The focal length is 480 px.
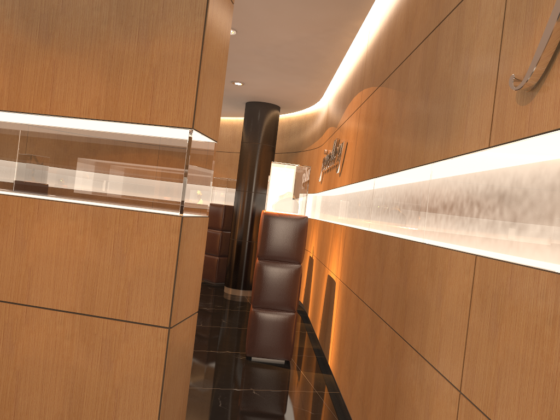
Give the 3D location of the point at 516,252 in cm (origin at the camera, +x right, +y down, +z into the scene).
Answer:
(75, 14, 154)

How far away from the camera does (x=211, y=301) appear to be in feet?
24.7

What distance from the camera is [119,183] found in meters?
2.27

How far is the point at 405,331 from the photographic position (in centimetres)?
252

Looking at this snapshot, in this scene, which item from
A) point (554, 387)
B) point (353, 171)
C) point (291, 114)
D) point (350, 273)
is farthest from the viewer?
point (291, 114)

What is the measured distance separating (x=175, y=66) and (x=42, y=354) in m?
1.50

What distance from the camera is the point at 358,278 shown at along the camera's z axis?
3801 millimetres

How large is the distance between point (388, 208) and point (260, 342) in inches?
91.5

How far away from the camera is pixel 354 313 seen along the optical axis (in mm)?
3811

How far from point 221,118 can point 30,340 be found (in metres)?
8.34

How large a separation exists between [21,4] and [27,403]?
1925mm

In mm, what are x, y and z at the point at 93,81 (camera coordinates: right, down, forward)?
(-883, -609, 2293)

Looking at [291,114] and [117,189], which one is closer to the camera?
[117,189]

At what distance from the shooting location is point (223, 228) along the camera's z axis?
9.04m

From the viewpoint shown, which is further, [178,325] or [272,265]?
[272,265]

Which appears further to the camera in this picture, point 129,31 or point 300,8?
point 300,8

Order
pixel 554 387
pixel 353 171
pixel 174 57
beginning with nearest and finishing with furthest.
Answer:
pixel 554 387 → pixel 174 57 → pixel 353 171

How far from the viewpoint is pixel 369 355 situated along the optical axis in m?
3.19

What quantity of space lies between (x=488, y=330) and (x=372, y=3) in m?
3.16

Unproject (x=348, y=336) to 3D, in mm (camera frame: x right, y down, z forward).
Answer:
(554, 1017, 3914)

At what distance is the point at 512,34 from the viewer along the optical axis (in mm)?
1730

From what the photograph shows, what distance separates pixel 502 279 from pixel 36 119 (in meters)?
2.15

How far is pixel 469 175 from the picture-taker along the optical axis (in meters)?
1.96
